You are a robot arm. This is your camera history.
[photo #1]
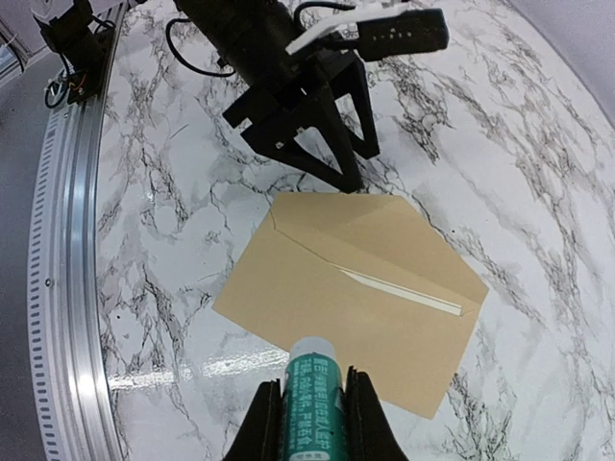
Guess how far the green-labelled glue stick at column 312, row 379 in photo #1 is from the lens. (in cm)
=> 8.9
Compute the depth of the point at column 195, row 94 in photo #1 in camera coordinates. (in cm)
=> 39.1
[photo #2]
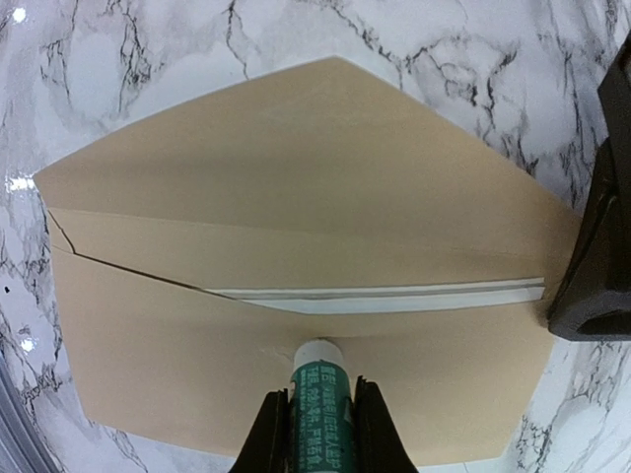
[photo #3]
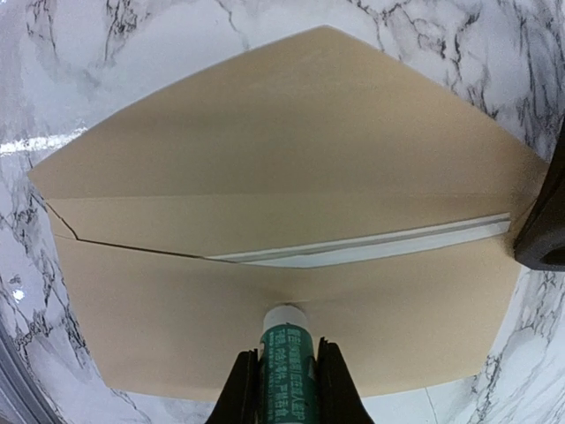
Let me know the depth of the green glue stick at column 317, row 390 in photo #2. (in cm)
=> 8.8
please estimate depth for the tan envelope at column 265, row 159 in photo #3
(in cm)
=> 10.0
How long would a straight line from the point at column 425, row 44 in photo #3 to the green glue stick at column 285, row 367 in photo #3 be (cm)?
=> 11.5
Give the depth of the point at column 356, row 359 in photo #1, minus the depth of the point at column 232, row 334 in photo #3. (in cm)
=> 14.1
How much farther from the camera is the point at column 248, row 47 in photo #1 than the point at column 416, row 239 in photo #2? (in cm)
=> 8.2
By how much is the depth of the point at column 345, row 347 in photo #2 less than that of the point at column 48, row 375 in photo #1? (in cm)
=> 16.4
